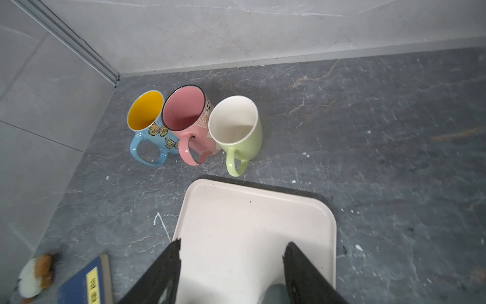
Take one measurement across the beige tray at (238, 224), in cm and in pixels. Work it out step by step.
Real size ≈ 26.4 cm
Opposite edges: (181, 241), (336, 241)
Apparent size = 336 − 181 = 155 px
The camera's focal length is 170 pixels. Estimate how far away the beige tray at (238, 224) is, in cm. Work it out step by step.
Distance from the camera = focal length × real size ÷ apparent size = 170 × 26.4 ÷ 155 = 29.0 cm
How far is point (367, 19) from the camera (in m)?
0.323
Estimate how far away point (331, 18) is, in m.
0.334
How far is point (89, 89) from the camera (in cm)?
59.0
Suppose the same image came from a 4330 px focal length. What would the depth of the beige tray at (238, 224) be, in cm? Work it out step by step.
Distance from the camera = focal length × real size ÷ apparent size = 4330 × 26.4 ÷ 155 = 737.5 cm
